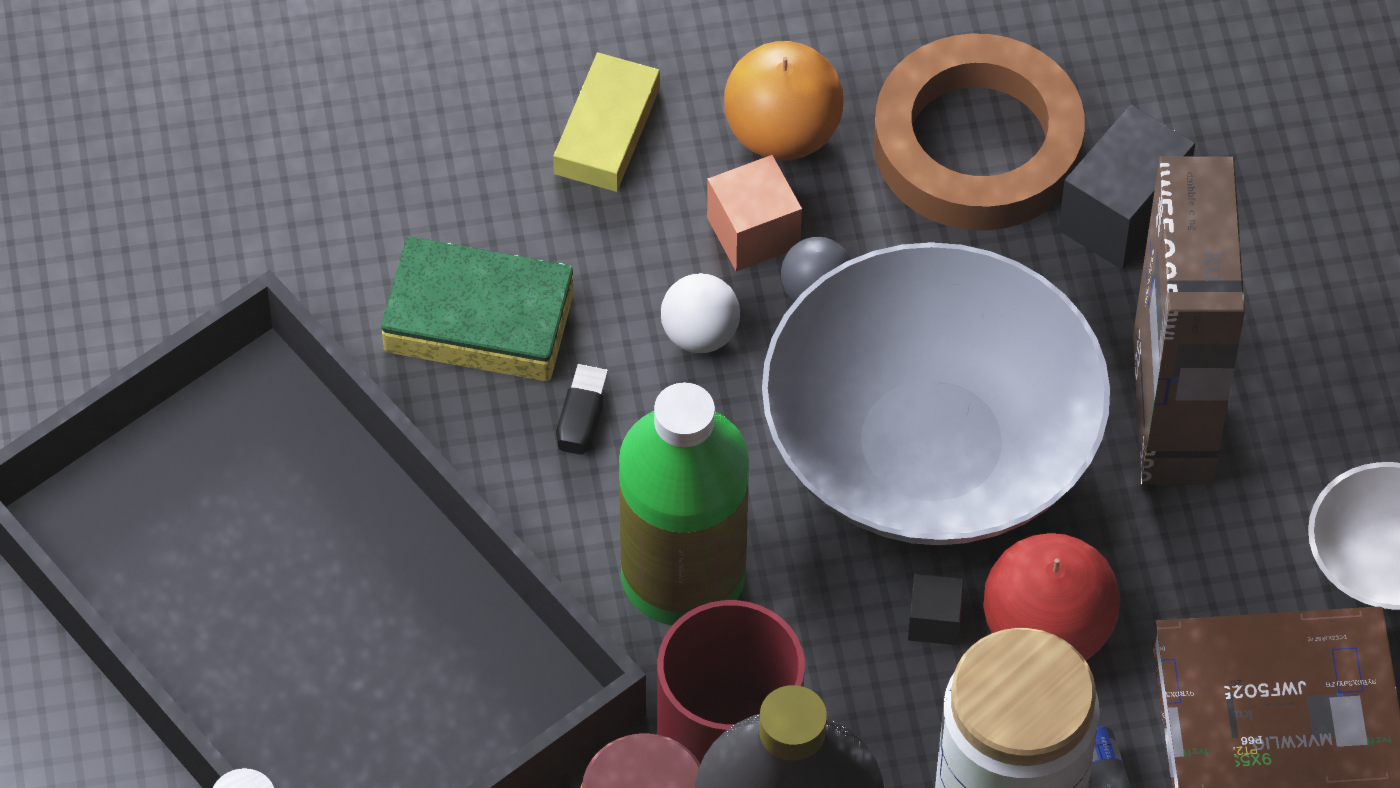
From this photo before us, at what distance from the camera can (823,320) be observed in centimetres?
268.3

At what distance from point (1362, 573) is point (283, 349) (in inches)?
23.25

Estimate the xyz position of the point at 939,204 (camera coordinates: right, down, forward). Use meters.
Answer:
(0.131, -0.104, 2.744)

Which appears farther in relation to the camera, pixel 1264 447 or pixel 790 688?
pixel 1264 447

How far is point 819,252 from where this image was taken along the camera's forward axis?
8.863 feet

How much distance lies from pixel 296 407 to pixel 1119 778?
1.606ft

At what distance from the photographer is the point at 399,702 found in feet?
8.528

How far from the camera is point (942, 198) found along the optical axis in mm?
2739

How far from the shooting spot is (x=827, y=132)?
2.751 metres

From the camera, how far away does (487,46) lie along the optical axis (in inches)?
111.01

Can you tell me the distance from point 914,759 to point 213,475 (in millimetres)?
406

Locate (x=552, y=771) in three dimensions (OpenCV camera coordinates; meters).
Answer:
(-0.076, 0.193, 2.567)

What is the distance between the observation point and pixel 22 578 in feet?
8.653

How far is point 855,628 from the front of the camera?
2.627 m

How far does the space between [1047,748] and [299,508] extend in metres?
0.461

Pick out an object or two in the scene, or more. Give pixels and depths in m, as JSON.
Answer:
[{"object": "sponge", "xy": [477, 308], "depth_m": 2.697}, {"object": "jar", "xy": [1019, 715], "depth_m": 2.431}]

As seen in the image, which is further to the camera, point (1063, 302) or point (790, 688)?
point (1063, 302)

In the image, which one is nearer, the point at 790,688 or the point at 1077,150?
the point at 790,688
